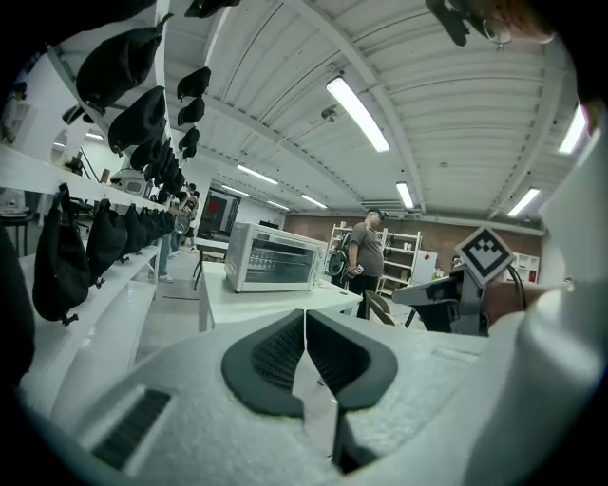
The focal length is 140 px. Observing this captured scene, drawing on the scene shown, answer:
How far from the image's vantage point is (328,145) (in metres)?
2.45

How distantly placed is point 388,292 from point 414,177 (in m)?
2.84

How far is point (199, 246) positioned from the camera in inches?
67.12

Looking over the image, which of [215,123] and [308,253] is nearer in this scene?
[308,253]

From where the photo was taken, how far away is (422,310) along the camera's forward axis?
0.19 m

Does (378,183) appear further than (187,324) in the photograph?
Yes

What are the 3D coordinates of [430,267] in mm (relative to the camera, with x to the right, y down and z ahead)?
(3276, 714, 2978)

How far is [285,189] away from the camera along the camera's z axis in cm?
479.9

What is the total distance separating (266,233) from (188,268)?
111.47 inches

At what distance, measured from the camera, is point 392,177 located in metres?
2.84

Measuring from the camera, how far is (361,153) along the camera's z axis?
240.0 centimetres

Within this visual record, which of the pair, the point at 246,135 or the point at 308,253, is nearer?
the point at 308,253

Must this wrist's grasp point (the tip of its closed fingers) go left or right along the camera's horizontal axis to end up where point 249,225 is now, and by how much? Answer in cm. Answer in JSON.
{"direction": "left", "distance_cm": 19.7}

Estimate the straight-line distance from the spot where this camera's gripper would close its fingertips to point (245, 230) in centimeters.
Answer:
44.7

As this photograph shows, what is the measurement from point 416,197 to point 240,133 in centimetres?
455.2

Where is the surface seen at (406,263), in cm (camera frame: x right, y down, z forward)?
(285.9, 66.7, 351.4)

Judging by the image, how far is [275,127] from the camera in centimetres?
220.1

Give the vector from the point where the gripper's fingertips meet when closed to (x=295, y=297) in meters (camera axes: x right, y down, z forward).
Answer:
(-0.044, 0.199, 0.489)

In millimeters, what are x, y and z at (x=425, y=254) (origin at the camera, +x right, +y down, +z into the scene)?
(3212, 404, 3149)

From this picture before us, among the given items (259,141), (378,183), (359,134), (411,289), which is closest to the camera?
(411,289)

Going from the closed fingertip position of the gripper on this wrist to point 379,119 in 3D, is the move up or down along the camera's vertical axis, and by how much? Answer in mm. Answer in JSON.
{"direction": "up", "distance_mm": 1740}

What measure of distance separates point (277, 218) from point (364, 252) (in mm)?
4577

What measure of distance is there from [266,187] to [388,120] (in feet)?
13.89

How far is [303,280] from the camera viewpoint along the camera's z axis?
68.7 centimetres

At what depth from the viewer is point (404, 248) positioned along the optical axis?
3603mm

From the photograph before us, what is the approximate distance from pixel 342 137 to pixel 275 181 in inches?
90.11

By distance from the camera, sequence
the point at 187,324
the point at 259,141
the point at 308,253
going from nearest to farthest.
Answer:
the point at 308,253, the point at 187,324, the point at 259,141
